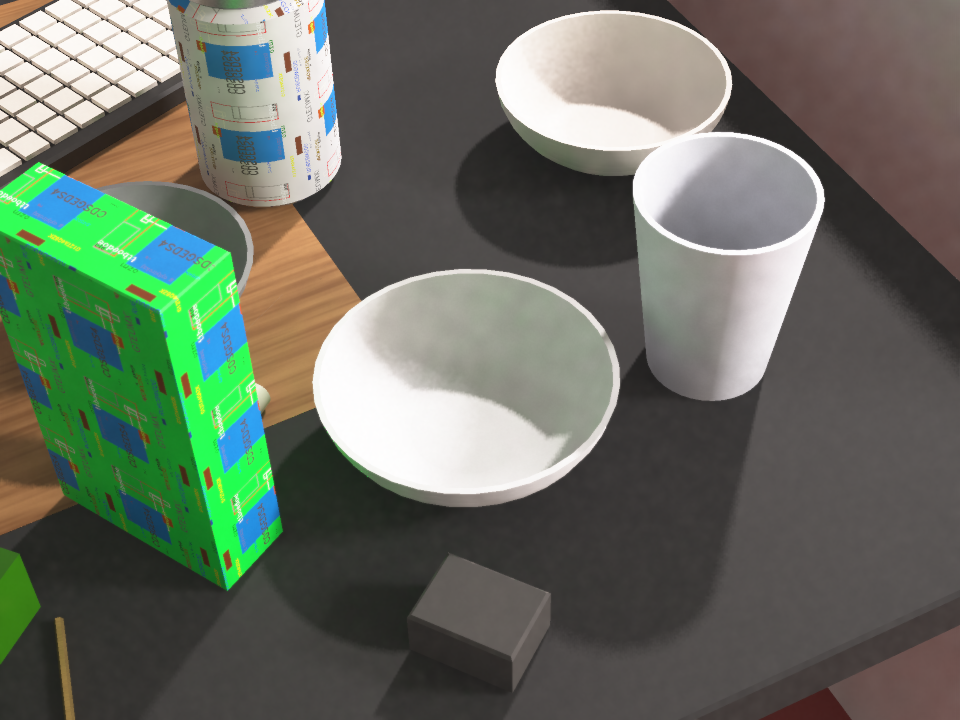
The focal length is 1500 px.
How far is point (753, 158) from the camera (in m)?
0.681
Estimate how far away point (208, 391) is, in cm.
56.2
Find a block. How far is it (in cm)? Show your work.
Position in the image: (479, 621)
Opposite edges: (420, 596), (537, 645)
Apparent span = √((537 - 420)² + (645 - 596)²) = 127 px
Actual span ≈ 5.1 cm
Distance = focal length · actual span / apparent span = 1500 · 5.1 / 127 = 60.2 cm
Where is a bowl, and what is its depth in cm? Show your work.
Position in the image: (610, 88)
Opposite edges: (498, 93), (730, 93)
Apparent span = 730 - 498 = 232 px
Actual span ≈ 12.6 cm
Distance = focal length · actual span / apparent span = 1500 · 12.6 / 232 = 81.5 cm
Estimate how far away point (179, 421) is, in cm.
56.1
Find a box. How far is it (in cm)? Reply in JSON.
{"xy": [138, 371], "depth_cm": 55.4}
